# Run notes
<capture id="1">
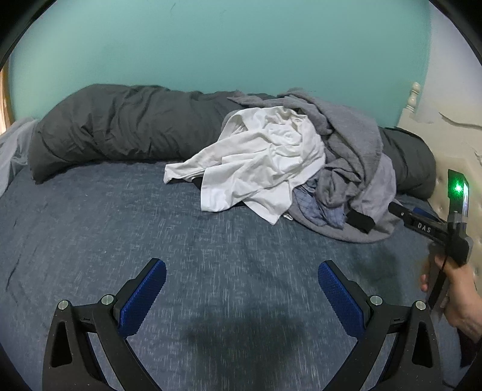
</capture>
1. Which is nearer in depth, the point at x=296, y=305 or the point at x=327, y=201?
point at x=296, y=305
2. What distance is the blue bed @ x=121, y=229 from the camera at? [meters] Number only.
0.319
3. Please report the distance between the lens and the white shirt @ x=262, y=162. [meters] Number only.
0.398
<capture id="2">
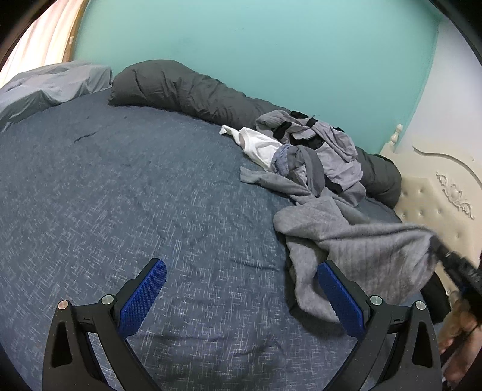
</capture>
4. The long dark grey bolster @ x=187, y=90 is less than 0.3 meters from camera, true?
no
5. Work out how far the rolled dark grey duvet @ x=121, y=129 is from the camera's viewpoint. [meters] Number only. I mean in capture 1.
0.412
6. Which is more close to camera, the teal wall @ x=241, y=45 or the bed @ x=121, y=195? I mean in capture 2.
bed
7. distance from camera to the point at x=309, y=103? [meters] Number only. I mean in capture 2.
1.009
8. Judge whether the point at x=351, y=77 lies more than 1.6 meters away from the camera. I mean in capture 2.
no
